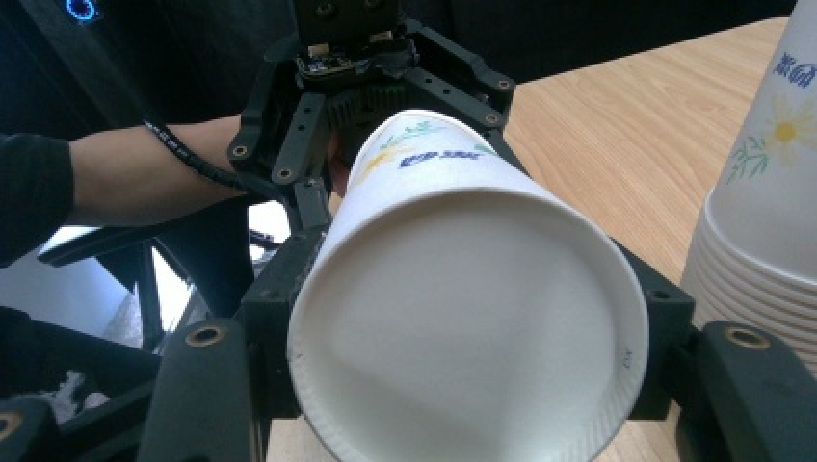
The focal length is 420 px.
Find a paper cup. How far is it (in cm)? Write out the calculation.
Pixel: (469, 324)
Edges: (305, 284), (638, 284)
Size in pixels = 638 − 305 = 333 px
True size ≈ 5.2 cm
Distance = focal length × true size ÷ size in pixels = 420 × 5.2 ÷ 333 = 6.6 cm
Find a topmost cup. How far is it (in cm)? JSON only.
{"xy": [764, 193], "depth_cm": 12.9}
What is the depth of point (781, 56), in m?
0.12
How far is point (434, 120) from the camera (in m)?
0.13
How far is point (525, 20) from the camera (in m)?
1.18
